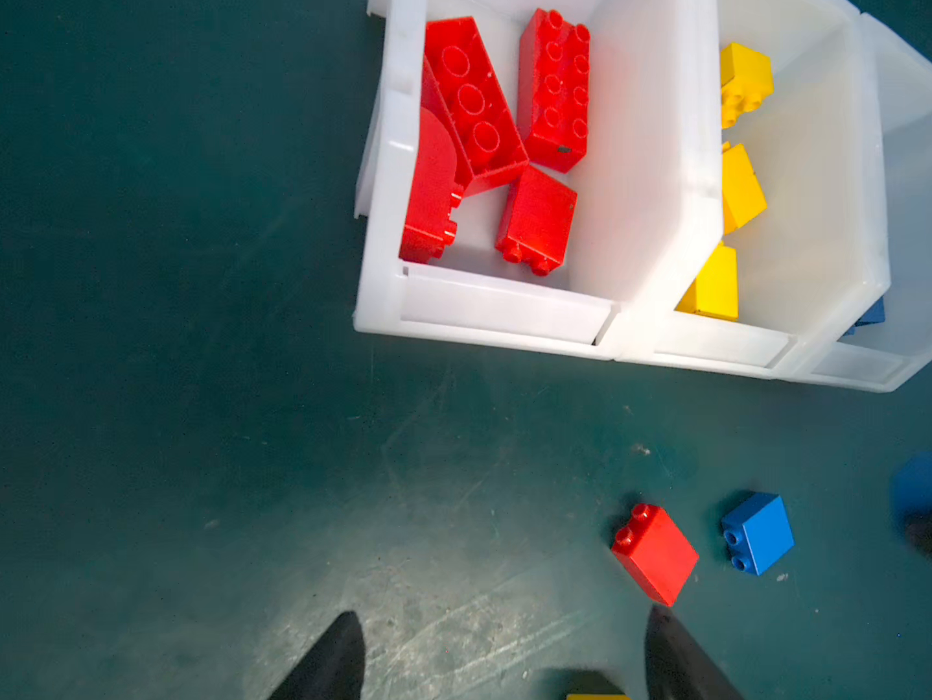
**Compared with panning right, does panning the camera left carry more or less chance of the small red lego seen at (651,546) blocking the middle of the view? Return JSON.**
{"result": "less"}

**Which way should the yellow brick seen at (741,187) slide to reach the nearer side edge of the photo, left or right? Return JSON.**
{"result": "right"}

